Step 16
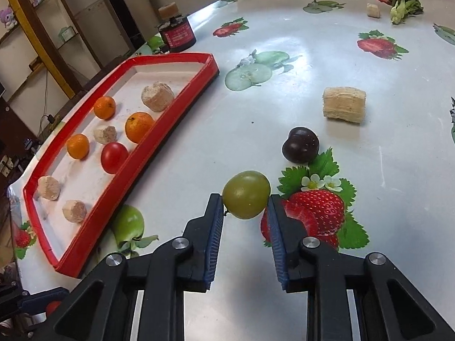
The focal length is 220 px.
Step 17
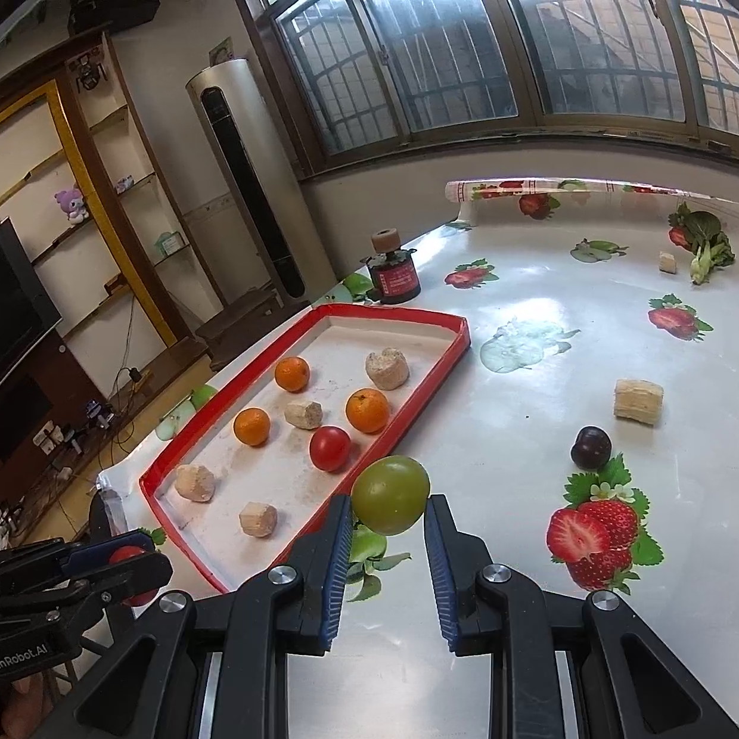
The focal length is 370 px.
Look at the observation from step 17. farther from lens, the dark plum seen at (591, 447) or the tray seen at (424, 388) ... The tray.
